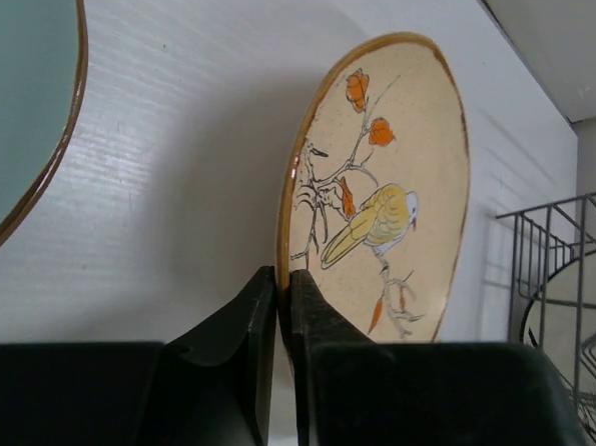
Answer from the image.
please estimate depth for the spot at pixel x=230, y=39
Give it in millimetres. Format: JSON
Answer:
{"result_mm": 176}
Tell me the distance from the camera to the spot at pixel x=262, y=78. Give it in millimetres. Format: JSON
Answer:
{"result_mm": 187}
Estimate depth: the spot at pixel x=553, y=177. Give it in millimetres. Format: JSON
Answer:
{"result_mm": 514}
Tell me which of the spot at pixel x=387, y=151 and the spot at pixel x=153, y=149 is more distant from the lens. Format: JSON
Answer:
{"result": "spot at pixel x=387, y=151"}
Please determine how far apart the spot at pixel x=466, y=273 and the spot at pixel x=553, y=177 are. Give it in millimetres. Format: JSON
Answer:
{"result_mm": 285}
